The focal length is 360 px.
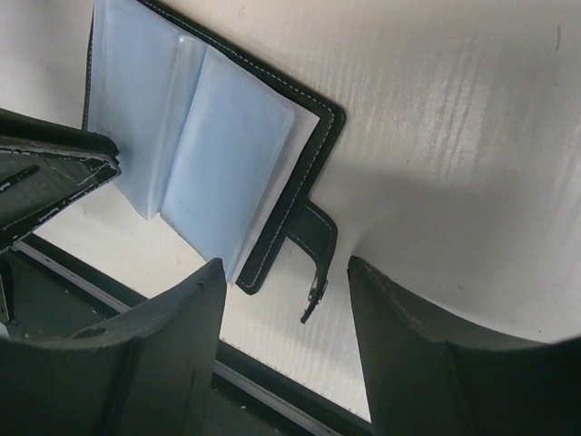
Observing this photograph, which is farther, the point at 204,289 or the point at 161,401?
the point at 204,289

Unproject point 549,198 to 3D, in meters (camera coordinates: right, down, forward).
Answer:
(0.081, -0.008, 0.109)

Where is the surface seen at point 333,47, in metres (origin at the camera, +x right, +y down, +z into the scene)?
(0.016, -0.066, 0.133)

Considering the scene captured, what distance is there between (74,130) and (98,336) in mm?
162

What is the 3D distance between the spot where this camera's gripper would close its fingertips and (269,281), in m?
0.03

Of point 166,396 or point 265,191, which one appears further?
point 265,191

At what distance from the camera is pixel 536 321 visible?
11.9cm

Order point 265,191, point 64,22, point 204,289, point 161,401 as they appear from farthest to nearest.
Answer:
point 64,22, point 265,191, point 204,289, point 161,401

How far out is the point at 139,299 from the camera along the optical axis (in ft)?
0.82

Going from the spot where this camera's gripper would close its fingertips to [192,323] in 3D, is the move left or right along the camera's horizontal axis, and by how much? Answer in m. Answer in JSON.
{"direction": "left", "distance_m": 0.026}

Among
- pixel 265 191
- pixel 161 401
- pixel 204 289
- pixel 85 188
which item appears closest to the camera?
pixel 161 401

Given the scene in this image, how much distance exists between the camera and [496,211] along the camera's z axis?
0.12m

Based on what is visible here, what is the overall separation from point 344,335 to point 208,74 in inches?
5.27

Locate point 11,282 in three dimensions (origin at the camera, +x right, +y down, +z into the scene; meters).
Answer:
(-0.284, 0.061, 0.355)

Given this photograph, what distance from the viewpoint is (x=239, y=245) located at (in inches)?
6.82

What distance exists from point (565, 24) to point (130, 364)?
0.14 m

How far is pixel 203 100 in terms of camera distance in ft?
0.54

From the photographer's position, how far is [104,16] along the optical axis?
182mm

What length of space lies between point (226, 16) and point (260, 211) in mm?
87

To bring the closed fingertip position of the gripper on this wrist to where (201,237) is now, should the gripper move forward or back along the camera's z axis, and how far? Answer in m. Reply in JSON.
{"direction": "forward", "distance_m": 0.037}

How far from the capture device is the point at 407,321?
0.08 meters

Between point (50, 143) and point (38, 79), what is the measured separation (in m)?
0.10

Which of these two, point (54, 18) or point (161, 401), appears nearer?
point (161, 401)

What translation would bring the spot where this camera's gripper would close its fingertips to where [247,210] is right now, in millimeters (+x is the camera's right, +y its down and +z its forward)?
(-19, -23, 16)

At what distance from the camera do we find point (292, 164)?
148 millimetres

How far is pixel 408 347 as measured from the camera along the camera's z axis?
77mm

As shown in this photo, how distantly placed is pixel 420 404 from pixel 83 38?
25.1 cm
